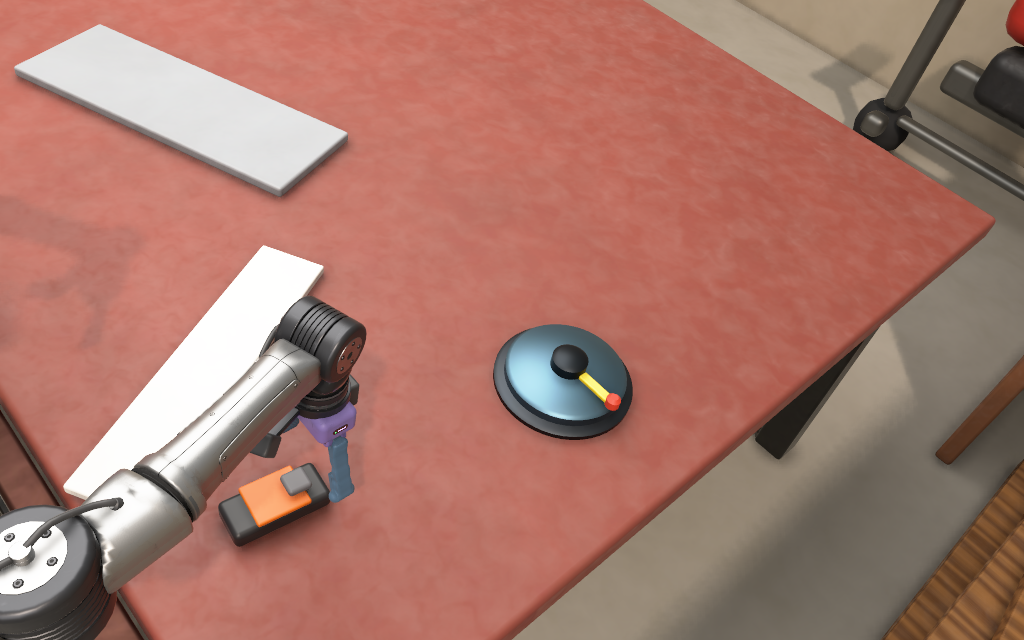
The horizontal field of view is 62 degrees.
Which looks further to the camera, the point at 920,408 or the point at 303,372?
the point at 920,408

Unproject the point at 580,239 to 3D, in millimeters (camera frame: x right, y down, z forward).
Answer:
(126, -148, 1558)

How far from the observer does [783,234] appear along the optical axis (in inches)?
65.91

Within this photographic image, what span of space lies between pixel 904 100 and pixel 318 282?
286.9 cm

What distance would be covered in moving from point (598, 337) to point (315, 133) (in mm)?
688

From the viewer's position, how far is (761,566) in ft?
7.002

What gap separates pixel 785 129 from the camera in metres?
1.951

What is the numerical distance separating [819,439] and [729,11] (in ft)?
8.830

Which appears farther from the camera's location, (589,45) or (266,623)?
(589,45)

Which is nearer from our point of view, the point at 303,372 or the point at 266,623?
the point at 303,372

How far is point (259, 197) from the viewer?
4.883 feet

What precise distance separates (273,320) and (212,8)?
97.5cm

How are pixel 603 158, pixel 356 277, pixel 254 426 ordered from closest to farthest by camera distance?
pixel 254 426 < pixel 356 277 < pixel 603 158

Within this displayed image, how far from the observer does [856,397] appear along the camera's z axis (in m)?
2.597

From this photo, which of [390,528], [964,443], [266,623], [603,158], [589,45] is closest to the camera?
[266,623]

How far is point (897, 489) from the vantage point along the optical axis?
2.378 metres

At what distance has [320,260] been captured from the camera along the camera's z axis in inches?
55.42

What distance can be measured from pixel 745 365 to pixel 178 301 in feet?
2.995

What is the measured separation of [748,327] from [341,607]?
837mm

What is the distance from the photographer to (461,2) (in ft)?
6.909

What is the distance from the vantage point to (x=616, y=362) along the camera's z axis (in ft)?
4.317

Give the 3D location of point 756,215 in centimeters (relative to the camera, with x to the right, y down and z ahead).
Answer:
(49.2, -21.0, 170.2)

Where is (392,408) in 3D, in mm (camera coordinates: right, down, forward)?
(-173, 128, 1227)
